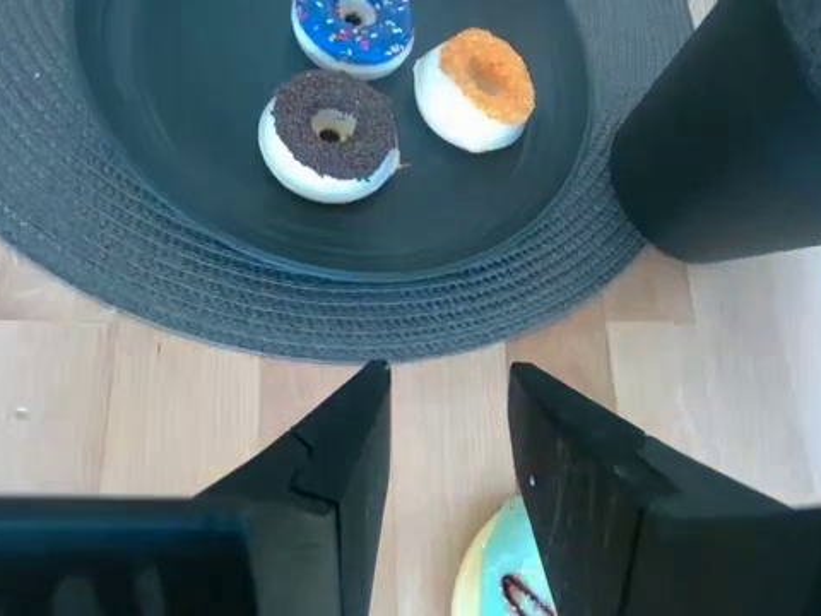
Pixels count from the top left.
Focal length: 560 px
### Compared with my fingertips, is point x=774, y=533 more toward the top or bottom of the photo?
bottom

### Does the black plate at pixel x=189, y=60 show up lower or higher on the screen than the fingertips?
higher

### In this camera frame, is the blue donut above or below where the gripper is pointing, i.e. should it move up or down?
up

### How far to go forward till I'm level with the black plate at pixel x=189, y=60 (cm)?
13.1

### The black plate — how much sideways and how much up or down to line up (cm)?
left: 9.0 / up: 7.0

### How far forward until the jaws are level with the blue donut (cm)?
14.5

